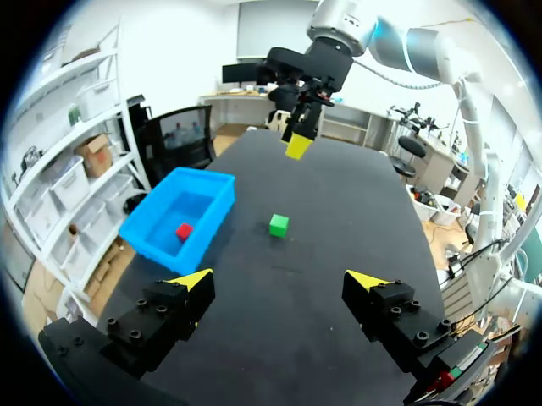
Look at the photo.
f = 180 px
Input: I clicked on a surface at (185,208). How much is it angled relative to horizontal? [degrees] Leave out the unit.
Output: 2
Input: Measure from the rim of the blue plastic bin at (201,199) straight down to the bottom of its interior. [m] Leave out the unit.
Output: 0.07
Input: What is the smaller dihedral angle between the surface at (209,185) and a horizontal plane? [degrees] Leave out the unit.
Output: 90
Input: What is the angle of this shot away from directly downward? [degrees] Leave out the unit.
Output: 49
